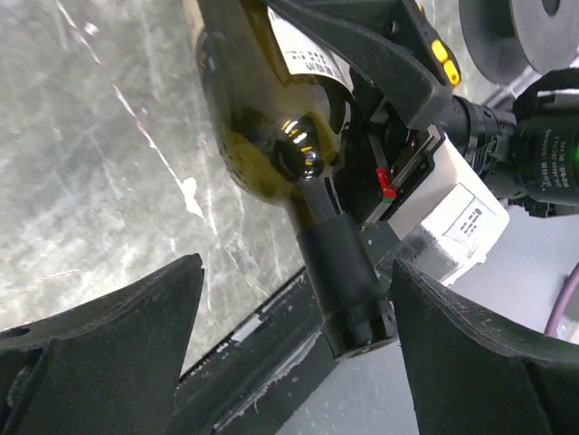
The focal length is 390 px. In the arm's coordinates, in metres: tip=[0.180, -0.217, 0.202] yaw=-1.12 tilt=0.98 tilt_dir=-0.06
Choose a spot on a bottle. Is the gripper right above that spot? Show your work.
Bottle: pixel (280, 99)
Where the gripper would land: (159, 224)
Gap right in the picture ≈ 0.009 m
Gap up in the picture ≈ 0.068 m
Picture right, in the arm's axes = (cos(yaw), sin(yaw)) = (cos(-1.12), sin(-1.12)) = (0.436, -0.900)
Picture up, in the arm's axes = (-sin(yaw), cos(yaw)) = (0.900, 0.436)
Move = gap right × picture right + gap up × picture up = 0.009 × (0.436, -0.900) + 0.068 × (0.900, 0.436) = (0.065, 0.022) m
New position = tip + move = (0.180, -0.217) + (0.065, 0.022) = (0.245, -0.195) m
Distance to move = √(0.065² + 0.022²) = 0.069 m
Lined up (within 0.02 m)? 0.069 ≥ 0.02, so no
